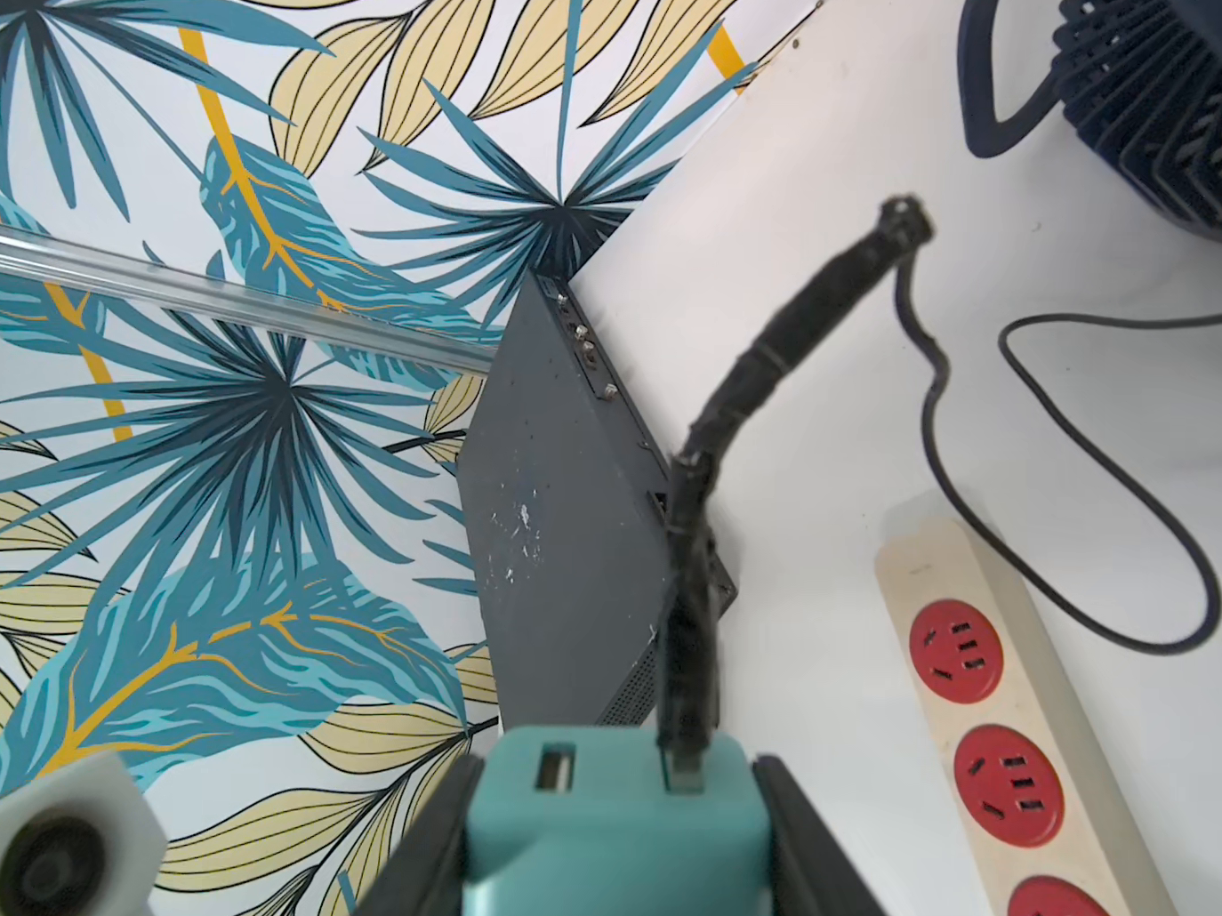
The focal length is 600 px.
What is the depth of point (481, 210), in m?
0.605
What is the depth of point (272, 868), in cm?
59.9
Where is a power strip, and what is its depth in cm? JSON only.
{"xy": [1082, 906], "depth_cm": 19.4}
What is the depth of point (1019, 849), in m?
0.212
